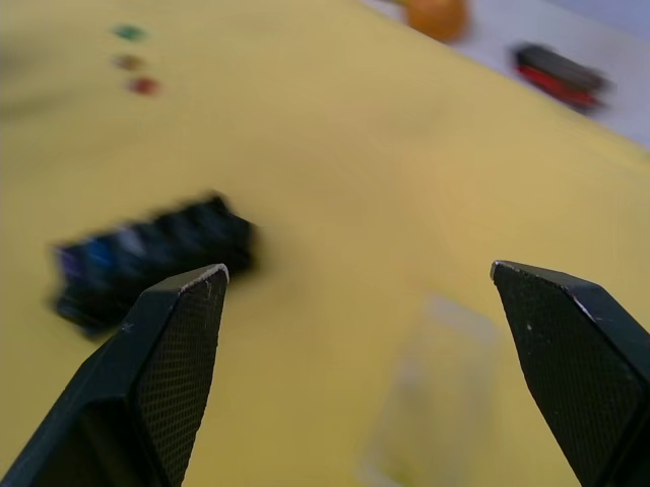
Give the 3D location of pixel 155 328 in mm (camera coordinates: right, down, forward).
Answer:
(-28, 14, 66)

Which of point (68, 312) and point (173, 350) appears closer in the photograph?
point (173, 350)

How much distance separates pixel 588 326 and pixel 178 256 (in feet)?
0.601

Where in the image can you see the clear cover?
[432, 390]

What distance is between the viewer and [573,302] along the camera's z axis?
71 mm

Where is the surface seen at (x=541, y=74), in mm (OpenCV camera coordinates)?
(206, -157, 379)

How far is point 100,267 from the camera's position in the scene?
19.7 cm

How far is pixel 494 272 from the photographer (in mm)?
107

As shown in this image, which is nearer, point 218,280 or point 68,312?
point 218,280

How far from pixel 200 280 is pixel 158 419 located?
0.099 feet

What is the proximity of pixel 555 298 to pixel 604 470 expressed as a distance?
0.094 feet

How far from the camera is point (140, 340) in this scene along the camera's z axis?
0.209 feet

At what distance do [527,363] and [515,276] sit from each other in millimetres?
20

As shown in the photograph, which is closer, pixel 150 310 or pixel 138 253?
pixel 150 310

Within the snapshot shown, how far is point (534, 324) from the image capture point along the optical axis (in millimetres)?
85

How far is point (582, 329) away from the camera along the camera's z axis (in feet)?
0.224

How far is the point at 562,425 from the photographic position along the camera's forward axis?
0.075 meters

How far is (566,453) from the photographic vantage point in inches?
2.90
